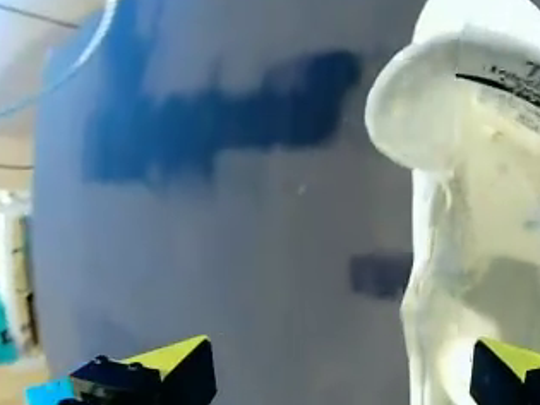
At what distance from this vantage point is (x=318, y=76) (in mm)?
270

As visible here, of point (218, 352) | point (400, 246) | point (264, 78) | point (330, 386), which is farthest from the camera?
point (218, 352)

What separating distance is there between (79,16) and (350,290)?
7.053 feet

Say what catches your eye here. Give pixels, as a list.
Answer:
- white shoe (503, 230)

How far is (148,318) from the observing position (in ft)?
1.336

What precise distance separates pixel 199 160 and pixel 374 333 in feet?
0.731

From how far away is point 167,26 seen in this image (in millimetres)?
399

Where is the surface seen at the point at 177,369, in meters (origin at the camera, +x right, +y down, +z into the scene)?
(-0.026, 0.044, 0.088)

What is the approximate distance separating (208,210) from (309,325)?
14.1 cm

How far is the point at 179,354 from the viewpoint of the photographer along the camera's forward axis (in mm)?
95

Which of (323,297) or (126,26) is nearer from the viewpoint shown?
(323,297)

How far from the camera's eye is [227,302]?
325mm

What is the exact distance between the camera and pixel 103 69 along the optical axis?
49.8 cm

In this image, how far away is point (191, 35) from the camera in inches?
14.50

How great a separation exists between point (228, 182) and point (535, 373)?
285mm

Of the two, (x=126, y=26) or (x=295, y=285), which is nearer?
(x=295, y=285)

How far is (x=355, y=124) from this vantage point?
0.250 m

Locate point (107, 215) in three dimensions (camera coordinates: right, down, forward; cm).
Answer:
(-22.6, 1.7, 46.5)
